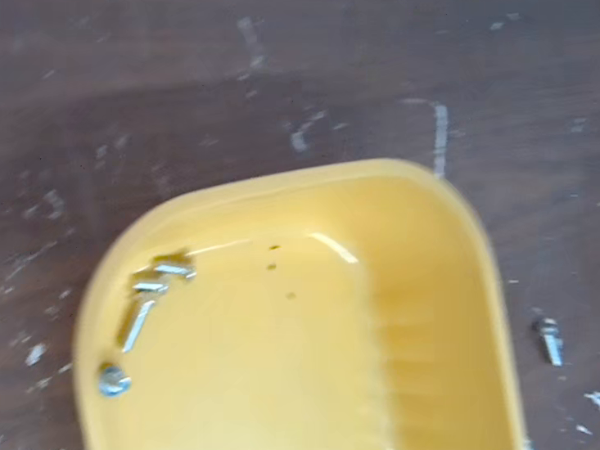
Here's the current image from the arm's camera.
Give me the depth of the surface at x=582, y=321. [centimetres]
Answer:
36.5 centimetres.
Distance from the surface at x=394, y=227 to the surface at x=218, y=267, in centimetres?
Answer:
7.7 centimetres.
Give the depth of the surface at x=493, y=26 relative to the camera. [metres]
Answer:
0.350 metres.
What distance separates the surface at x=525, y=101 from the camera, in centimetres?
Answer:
35.7 centimetres.
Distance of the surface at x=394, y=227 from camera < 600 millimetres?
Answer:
Yes.
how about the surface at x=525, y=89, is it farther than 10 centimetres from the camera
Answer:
Yes.
